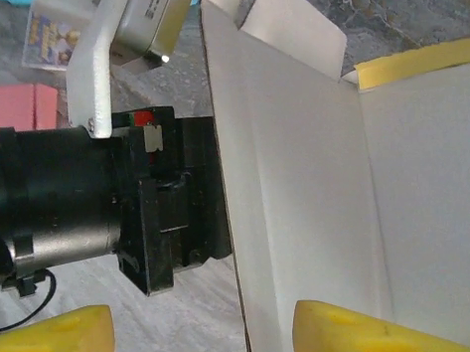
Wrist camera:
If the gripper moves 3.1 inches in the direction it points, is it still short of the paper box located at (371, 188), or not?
yes
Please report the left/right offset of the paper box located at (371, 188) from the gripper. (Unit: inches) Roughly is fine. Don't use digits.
right: five inches
